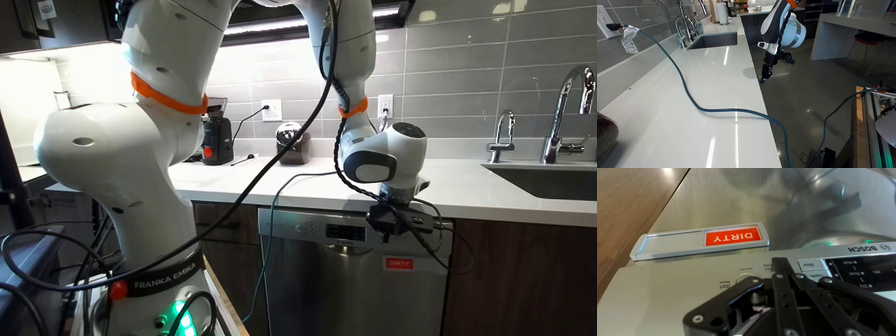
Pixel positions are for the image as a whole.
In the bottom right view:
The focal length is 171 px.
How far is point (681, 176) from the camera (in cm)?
50.9
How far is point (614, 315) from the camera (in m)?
0.15
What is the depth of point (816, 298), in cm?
9.5
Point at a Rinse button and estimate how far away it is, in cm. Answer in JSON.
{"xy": [810, 265], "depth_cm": 18.5}
